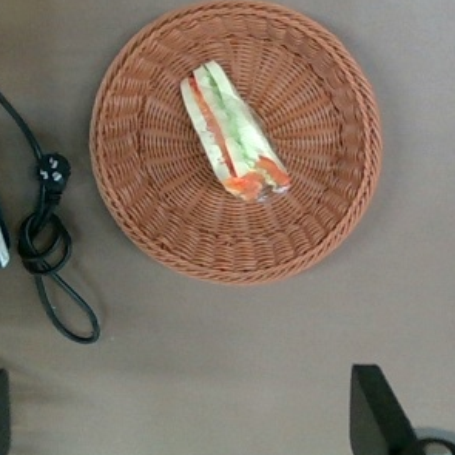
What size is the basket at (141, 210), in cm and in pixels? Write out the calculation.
Actual size ≈ 29.2 cm
Edges: (90, 142), (380, 142)
Size in pixels = 380 − 90 = 290 px
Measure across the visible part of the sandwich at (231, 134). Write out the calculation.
Actual size ≈ 5.5 cm
Edges: (206, 150), (256, 120)
Size in pixels = √((256 − 206)² + (150 − 120)²) = 58 px
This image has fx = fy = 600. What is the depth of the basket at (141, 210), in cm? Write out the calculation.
Depth = focal length × actual size / size in pixels = 600 × 29.2 / 290 = 60.4 cm
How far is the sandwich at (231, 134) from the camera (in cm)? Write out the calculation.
Depth = focal length × actual size / size in pixels = 600 × 5.5 / 58 = 56.9 cm
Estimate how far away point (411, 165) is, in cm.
65.0
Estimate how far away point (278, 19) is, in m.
0.58
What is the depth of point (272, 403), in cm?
70.8
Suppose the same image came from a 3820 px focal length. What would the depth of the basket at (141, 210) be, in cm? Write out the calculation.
Depth = focal length × actual size / size in pixels = 3820 × 29.2 / 290 = 384.6 cm
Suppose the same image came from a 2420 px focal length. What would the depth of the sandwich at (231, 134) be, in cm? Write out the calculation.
Depth = focal length × actual size / size in pixels = 2420 × 5.5 / 58 = 229.5 cm
